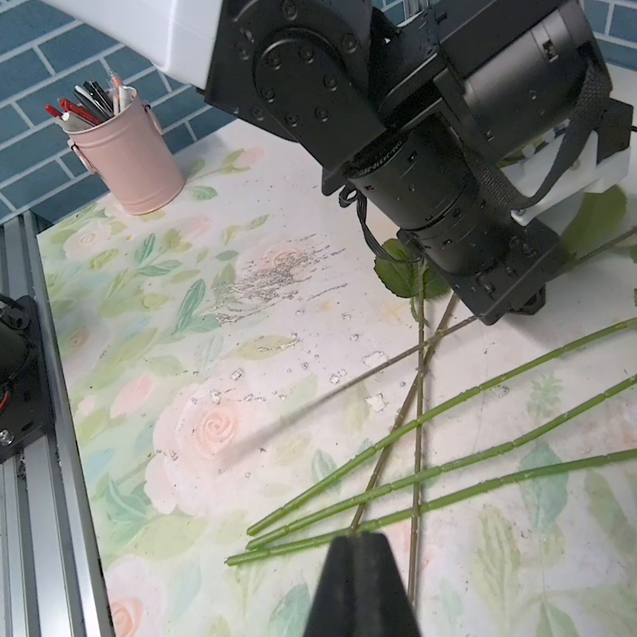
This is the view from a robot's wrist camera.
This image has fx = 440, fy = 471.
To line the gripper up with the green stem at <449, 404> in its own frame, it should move 7.0cm right and 11.7cm down.
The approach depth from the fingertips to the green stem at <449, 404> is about 19.3cm.
